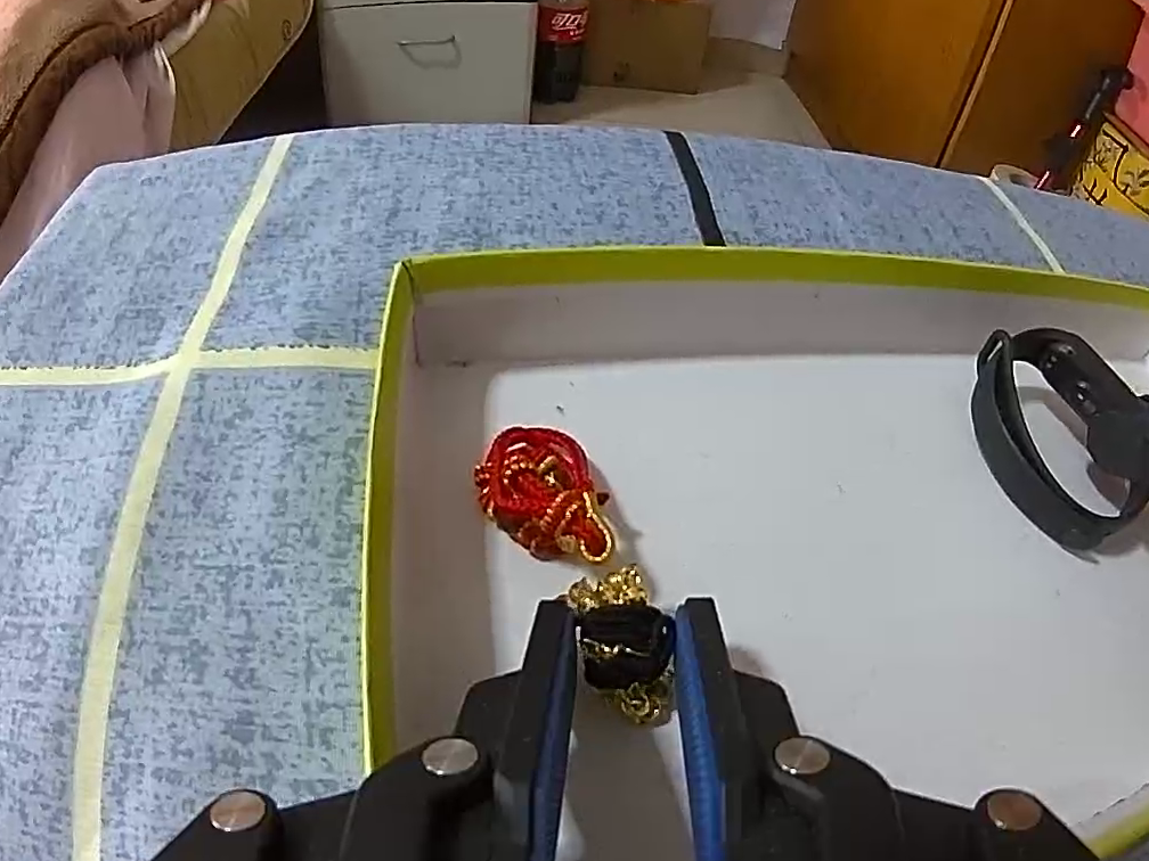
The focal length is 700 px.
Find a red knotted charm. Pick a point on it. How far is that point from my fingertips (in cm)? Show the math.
Where the fingertips would meet: pixel (619, 623), depth ≈ 13.1 cm
Red knotted charm: pixel (532, 482), depth ≈ 14.0 cm
Ahead = object depth - fingertip depth = 14.0 - 13.1 = 0.9 cm
Right of the fingertips ≈ -1.7 cm
Down from the fingertips ≈ -2.7 cm
Total distance = √(ahead² + right² + down²) = √(0.9² + (-1.7)² + (-2.7)²) = 3.3 cm
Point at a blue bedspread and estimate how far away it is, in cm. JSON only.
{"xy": [103, 615], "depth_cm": 11.8}
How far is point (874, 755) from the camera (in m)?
0.12
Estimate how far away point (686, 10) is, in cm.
125.4
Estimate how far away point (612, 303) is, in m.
0.17
